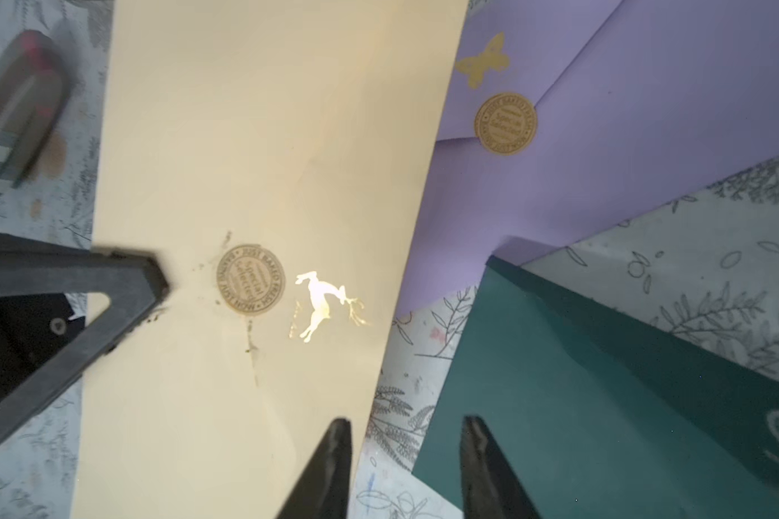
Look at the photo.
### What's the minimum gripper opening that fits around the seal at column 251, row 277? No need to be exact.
1 inch

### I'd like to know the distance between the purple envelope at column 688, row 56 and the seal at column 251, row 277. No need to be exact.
7 inches

